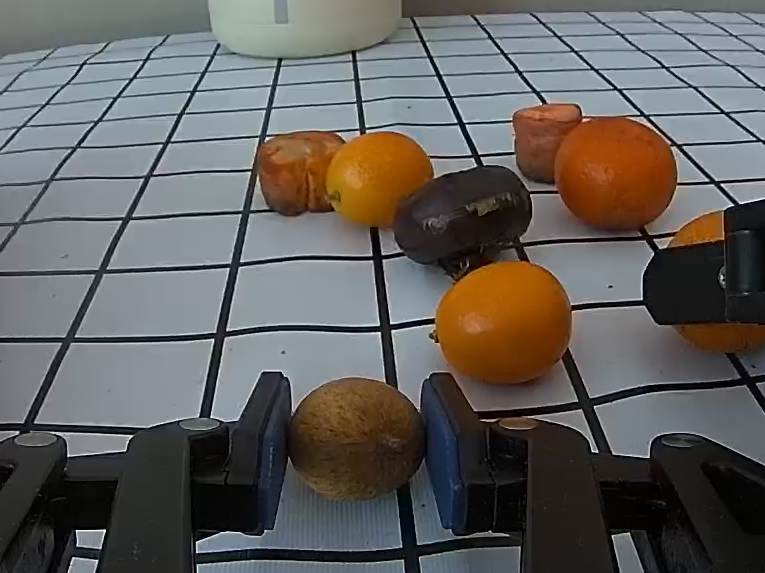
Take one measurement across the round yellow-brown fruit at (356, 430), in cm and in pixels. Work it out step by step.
True span ≈ 2.4 cm
Opposite edges: (356, 377), (356, 500)
Span in the image = 500 - 377 = 123 px
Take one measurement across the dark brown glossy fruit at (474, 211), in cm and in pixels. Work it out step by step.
True span ≈ 4.2 cm
Opposite edges: (403, 253), (523, 183)
Span in the image = √((523 - 403)² + (253 - 183)²) = 139 px
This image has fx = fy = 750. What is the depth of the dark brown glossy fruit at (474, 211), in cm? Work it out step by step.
Depth = focal length × true span / span in the image = 750 × 4.2 / 139 = 22.7 cm
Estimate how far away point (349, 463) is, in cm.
13.1
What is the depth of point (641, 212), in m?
0.24
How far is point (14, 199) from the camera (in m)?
0.30
